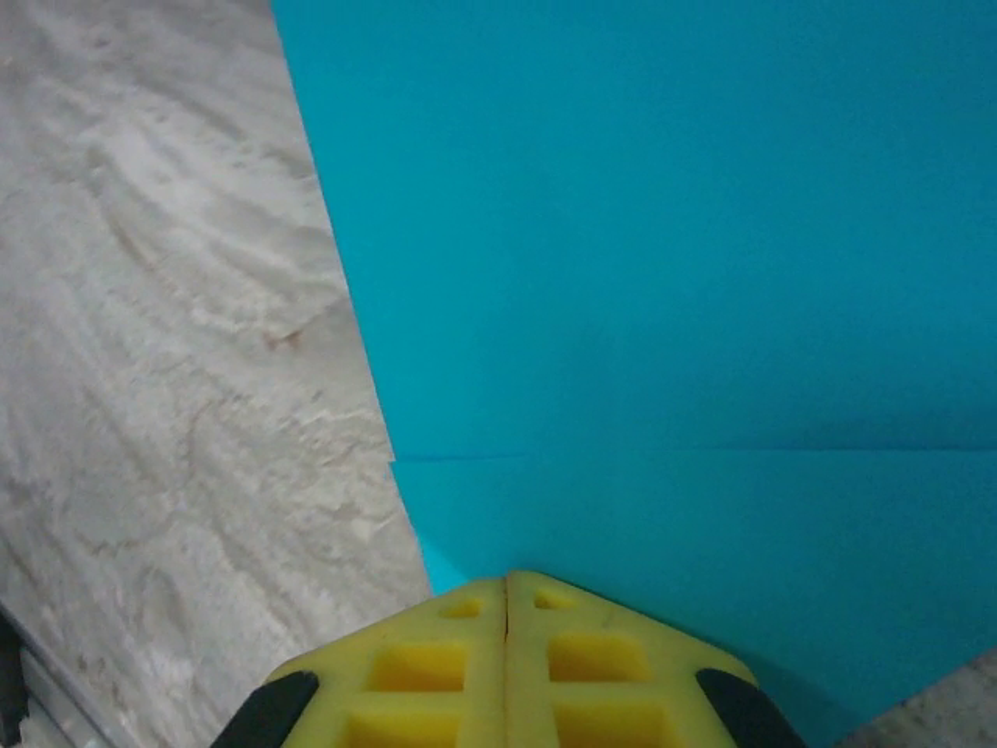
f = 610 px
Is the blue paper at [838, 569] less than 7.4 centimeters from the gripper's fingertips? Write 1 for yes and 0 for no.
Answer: 1
